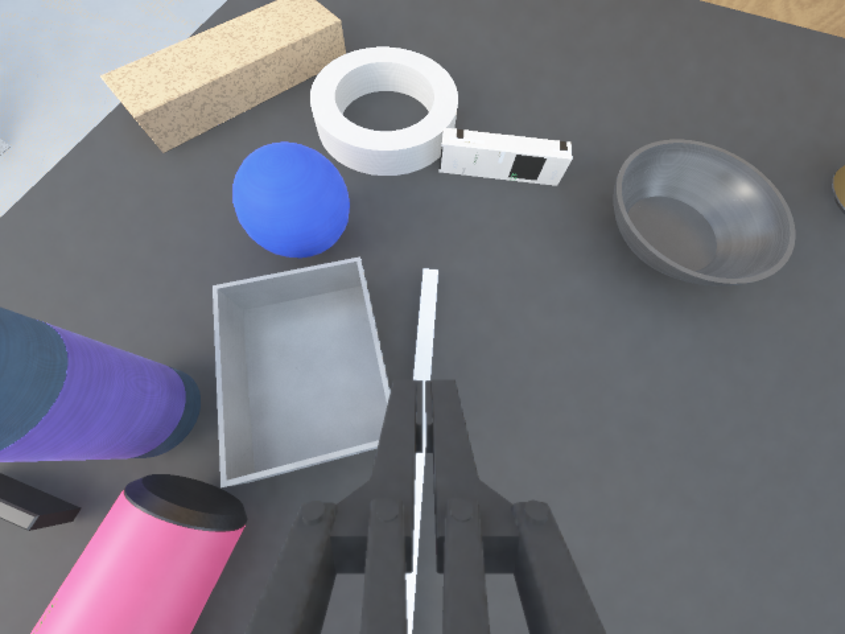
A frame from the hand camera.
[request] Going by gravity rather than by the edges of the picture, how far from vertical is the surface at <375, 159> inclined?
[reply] 0 degrees
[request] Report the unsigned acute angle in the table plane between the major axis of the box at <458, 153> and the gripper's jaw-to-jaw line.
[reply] 6 degrees
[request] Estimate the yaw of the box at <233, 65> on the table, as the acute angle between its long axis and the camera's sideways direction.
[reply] 42 degrees
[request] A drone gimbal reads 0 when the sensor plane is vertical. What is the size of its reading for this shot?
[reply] 69 degrees
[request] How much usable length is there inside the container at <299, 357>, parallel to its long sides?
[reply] 3.9 in
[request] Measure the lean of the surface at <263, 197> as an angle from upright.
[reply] 54 degrees
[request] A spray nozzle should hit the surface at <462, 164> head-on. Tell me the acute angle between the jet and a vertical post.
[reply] 90 degrees
